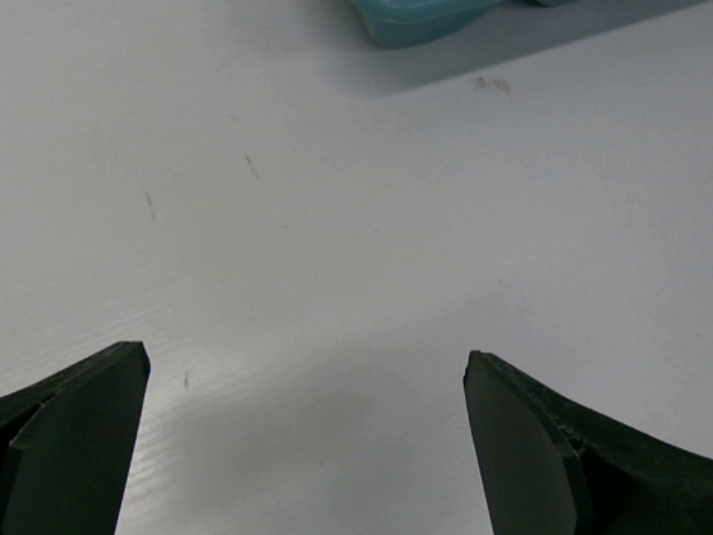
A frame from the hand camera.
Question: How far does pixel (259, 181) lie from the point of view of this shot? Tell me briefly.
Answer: Pixel (259, 181) has a depth from the camera of 0.359 metres.

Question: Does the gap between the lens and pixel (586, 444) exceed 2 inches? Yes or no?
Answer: yes

